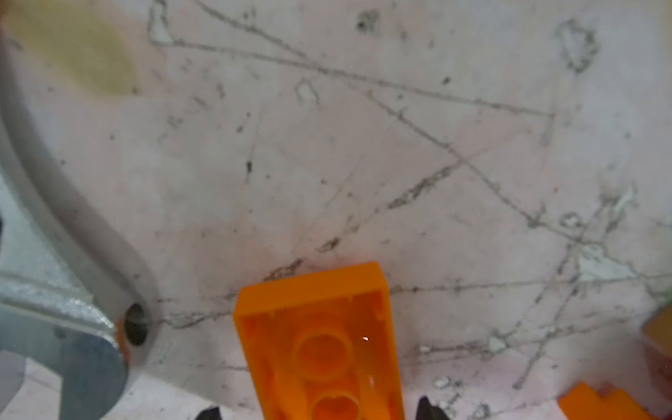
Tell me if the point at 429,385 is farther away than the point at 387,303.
Yep.
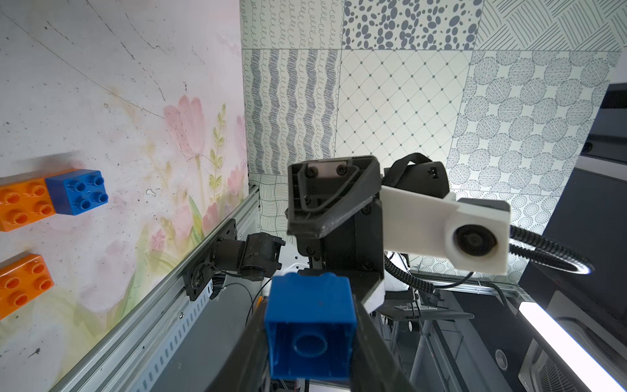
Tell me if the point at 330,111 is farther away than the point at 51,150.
Yep.
